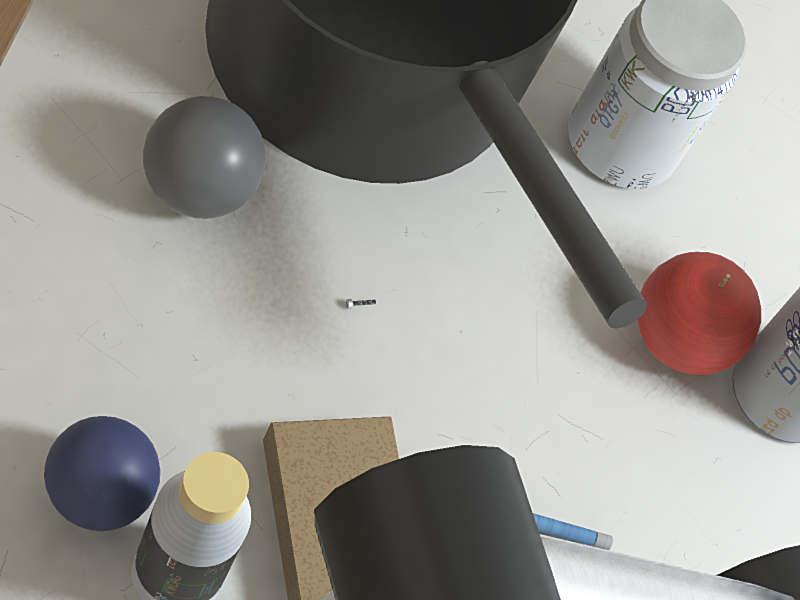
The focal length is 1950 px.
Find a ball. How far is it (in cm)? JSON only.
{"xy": [102, 473], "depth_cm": 93.3}
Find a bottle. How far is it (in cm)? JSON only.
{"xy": [194, 531], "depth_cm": 88.8}
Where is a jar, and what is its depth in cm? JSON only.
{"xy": [656, 89], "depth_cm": 108.4}
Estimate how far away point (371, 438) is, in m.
1.015
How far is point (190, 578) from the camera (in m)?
0.919
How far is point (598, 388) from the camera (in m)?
1.094
